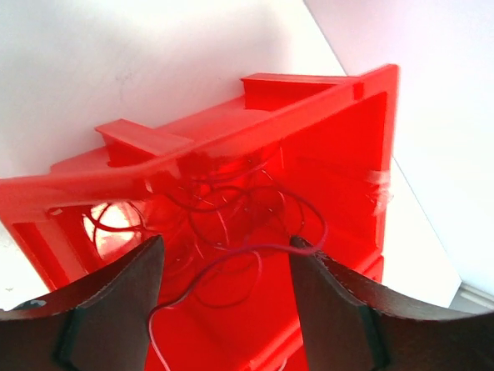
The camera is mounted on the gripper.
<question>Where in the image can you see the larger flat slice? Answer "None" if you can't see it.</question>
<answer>None</answer>
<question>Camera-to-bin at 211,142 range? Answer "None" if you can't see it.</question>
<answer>around 4.1 in</answer>
